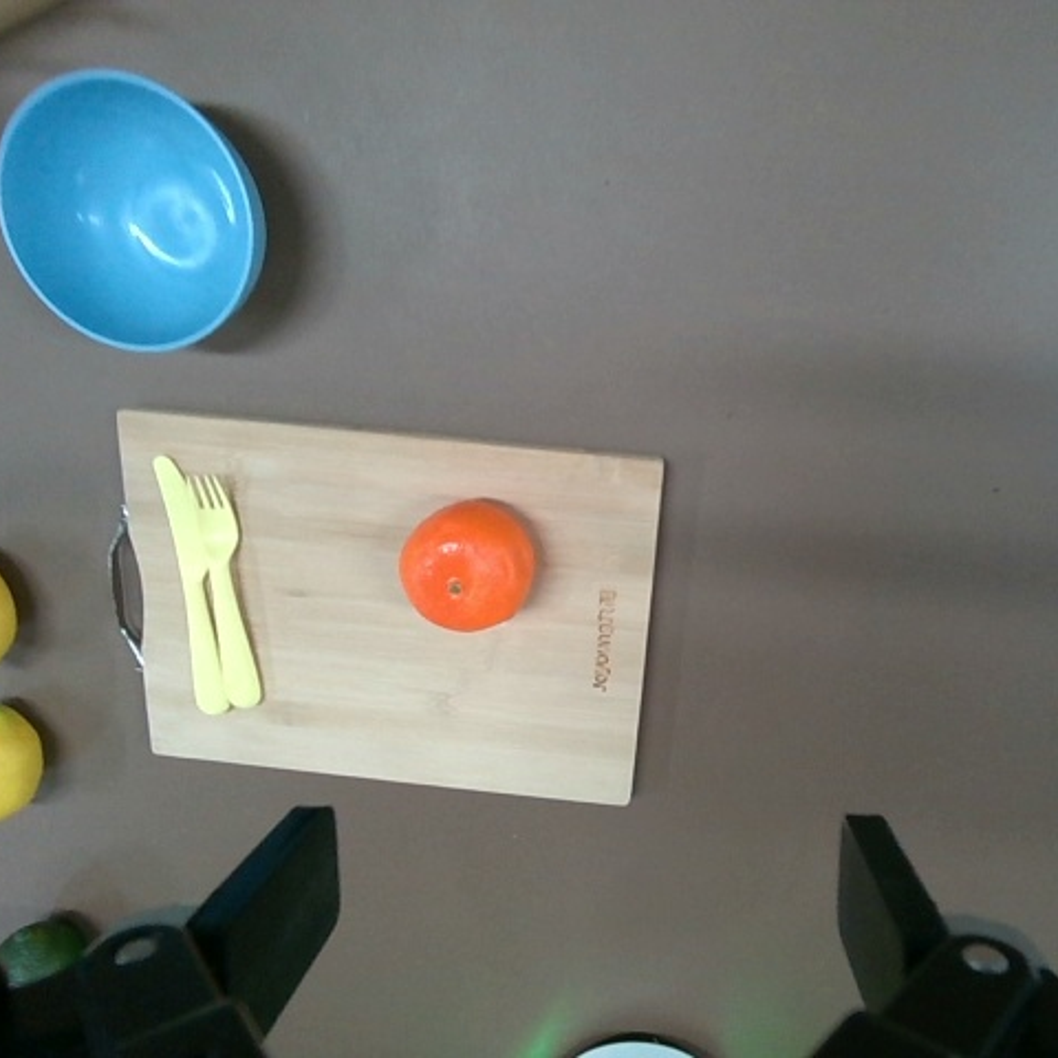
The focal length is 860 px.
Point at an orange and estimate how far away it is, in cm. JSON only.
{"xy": [468, 563], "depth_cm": 47.0}
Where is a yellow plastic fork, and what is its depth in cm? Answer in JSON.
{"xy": [212, 505], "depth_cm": 52.0}
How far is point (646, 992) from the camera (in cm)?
63.9
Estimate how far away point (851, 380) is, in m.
0.499
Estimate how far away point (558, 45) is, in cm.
45.1
